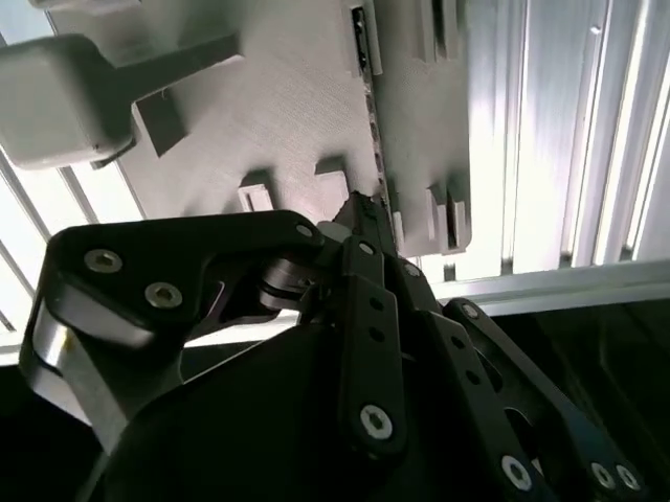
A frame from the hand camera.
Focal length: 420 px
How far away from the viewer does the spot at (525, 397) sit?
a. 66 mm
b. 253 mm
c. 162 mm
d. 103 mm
d. 103 mm
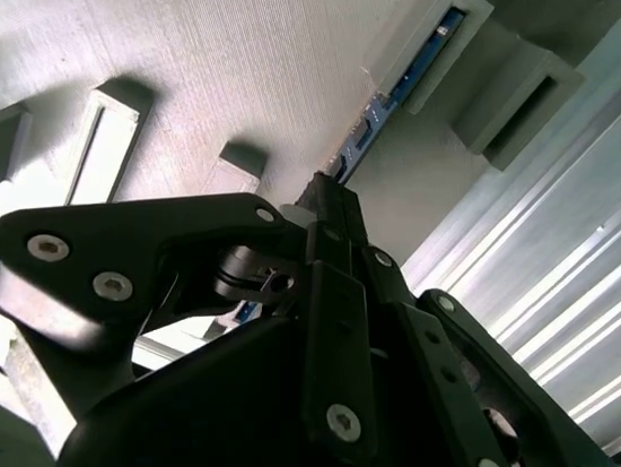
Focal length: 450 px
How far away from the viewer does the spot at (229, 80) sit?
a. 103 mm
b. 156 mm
b. 156 mm
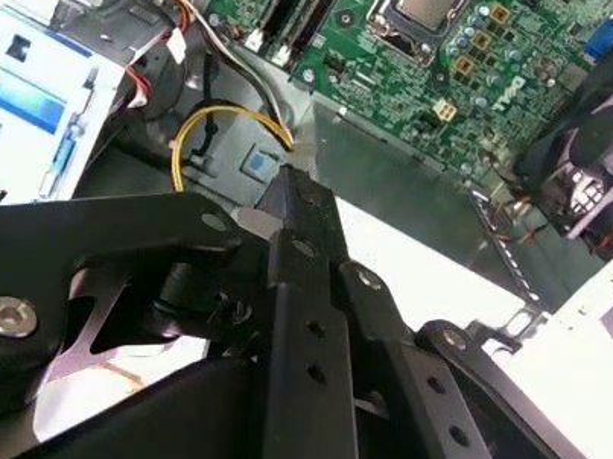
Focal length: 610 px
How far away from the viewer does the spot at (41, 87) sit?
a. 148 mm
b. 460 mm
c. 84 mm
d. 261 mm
d. 261 mm
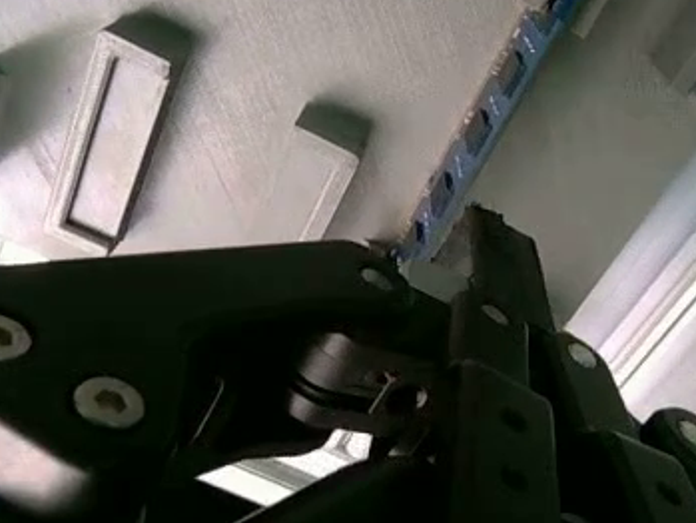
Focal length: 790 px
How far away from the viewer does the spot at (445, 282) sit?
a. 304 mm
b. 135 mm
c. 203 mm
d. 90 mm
b. 135 mm
